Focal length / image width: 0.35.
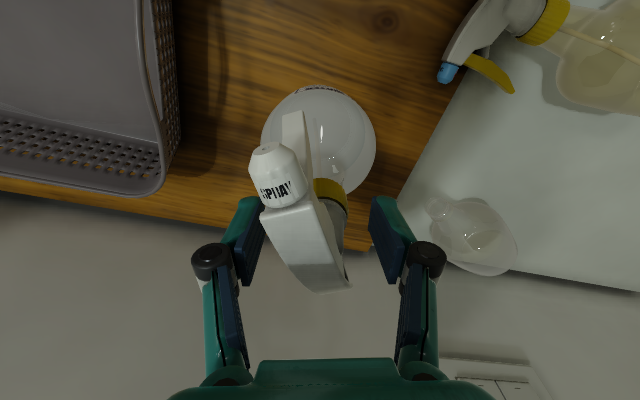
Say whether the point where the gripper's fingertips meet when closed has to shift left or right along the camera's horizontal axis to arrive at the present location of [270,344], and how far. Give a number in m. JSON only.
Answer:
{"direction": "left", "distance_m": 0.052}

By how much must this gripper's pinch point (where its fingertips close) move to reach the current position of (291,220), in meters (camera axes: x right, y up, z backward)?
(-0.008, 0.007, 0.063)

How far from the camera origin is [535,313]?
0.398 m

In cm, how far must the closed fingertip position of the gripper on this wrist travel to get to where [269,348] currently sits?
19.3

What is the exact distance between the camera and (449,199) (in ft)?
1.164

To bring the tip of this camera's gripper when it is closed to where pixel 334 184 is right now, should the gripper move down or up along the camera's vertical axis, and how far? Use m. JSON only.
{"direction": "up", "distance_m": 0.023}

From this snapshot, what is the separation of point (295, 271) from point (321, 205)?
27mm

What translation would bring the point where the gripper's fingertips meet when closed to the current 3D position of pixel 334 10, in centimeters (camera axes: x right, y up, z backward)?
(1.4, 17.8, -7.4)

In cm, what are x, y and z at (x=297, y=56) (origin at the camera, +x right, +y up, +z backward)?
(-2.1, 13.6, -22.9)

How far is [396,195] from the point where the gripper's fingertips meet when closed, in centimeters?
21.9

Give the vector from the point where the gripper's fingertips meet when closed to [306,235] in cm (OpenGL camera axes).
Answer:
(-0.3, 0.2, 5.9)

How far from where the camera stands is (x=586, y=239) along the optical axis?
0.412 m

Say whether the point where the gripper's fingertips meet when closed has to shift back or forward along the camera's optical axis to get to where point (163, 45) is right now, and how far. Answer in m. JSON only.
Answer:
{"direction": "forward", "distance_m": 0.050}

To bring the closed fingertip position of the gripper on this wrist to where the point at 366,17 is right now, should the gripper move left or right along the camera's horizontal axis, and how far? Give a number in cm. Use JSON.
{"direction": "right", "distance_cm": 4.2}

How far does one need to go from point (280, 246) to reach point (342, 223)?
0.180 ft

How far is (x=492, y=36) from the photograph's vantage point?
0.678 ft

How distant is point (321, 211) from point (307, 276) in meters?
0.026

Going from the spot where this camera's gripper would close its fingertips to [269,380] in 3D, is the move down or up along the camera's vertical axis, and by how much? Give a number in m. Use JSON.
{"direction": "down", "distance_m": 0.025}

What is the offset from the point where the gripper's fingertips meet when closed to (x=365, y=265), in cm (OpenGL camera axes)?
(7.4, -9.1, -25.0)

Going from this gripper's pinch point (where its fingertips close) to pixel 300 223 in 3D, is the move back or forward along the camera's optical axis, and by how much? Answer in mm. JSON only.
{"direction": "back", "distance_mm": 62}
